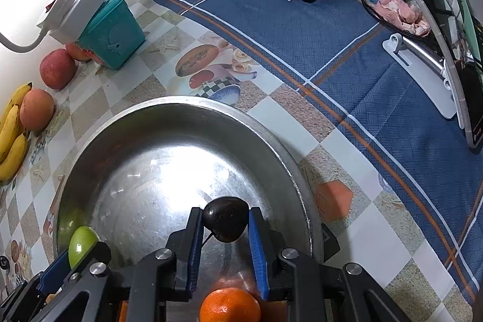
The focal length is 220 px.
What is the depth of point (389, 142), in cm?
13.9
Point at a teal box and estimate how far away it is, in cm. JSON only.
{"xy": [112, 33], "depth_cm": 21.6}
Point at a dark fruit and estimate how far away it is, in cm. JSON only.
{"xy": [225, 217], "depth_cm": 11.3}
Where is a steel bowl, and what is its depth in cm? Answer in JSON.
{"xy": [166, 155], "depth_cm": 18.7}
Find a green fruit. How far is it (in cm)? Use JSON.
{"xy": [84, 236], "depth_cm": 14.7}
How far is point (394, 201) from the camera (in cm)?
12.4
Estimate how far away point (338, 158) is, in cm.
14.8
